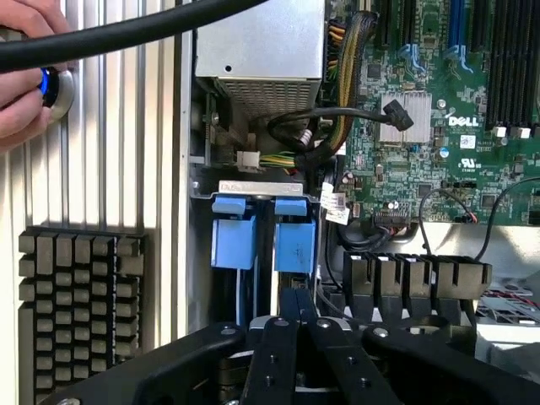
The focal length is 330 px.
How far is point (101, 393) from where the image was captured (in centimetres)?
7.3

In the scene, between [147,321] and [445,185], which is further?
[147,321]

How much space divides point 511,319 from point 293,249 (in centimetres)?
19.0

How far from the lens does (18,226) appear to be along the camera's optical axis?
0.351 meters

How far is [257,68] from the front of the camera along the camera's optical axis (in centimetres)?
16.1

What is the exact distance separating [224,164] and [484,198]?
251 millimetres

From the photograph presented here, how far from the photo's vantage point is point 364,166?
30.9 cm

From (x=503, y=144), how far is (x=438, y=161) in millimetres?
57

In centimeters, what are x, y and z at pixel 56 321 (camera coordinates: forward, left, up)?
(32.3, 21.0, -11.4)

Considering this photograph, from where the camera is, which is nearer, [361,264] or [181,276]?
[181,276]

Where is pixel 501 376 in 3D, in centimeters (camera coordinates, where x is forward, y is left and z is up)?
(8.1, -5.7, -4.2)

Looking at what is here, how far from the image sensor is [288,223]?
177mm

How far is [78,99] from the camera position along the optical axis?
339mm

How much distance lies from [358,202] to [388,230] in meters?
0.037

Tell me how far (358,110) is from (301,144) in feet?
0.292

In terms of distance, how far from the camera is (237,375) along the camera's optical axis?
10.0cm

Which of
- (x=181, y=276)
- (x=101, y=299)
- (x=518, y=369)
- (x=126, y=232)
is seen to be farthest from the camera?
(x=126, y=232)

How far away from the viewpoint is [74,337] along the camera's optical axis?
0.320m

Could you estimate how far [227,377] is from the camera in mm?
100

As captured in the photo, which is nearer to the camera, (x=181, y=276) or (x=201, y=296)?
(x=181, y=276)

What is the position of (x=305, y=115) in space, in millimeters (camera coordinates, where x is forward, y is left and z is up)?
(225, -24, 62)

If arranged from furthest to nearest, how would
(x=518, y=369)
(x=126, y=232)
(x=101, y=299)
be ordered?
(x=126, y=232) > (x=101, y=299) > (x=518, y=369)

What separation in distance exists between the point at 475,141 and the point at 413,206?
81mm
